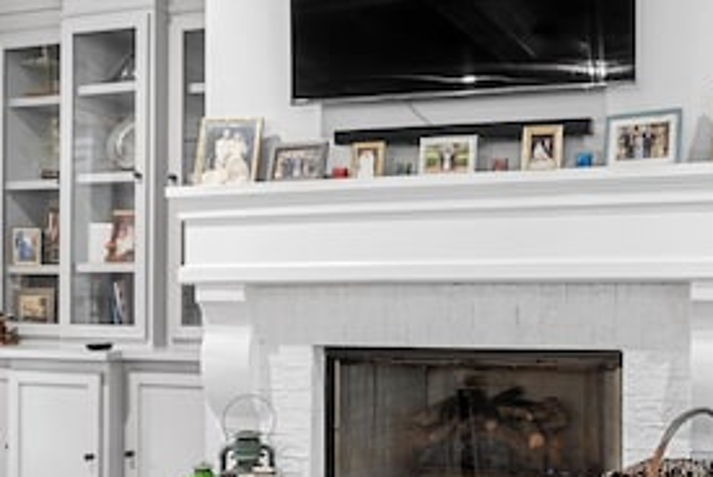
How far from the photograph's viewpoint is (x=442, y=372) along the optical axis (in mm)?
2721

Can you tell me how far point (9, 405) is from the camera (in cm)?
360

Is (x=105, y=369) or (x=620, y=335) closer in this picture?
(x=620, y=335)

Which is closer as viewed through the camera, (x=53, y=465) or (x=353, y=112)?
(x=353, y=112)

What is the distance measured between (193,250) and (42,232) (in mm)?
1446

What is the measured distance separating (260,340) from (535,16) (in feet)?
4.56

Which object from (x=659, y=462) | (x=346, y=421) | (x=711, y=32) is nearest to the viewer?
(x=659, y=462)

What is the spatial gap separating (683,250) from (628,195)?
0.22 m

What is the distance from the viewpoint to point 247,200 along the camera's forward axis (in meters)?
2.73

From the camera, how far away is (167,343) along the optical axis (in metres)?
3.56

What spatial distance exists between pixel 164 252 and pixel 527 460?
1786mm

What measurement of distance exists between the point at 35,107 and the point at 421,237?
2.36 meters

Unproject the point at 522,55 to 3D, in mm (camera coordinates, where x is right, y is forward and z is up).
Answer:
(527, 2519, 571)

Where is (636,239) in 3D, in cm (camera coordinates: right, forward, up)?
(79, 218, 0)

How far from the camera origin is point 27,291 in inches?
157

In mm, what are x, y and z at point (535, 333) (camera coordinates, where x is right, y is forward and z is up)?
(556, 2434, -294)

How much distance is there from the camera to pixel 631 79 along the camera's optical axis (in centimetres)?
237

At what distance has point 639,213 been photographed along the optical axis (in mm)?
2177

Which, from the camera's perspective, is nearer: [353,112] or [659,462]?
[659,462]

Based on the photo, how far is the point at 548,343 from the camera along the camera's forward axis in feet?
7.92

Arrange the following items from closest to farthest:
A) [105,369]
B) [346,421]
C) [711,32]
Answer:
[711,32] < [346,421] < [105,369]

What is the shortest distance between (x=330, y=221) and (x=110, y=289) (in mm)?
1485

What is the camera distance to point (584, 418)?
2459 mm
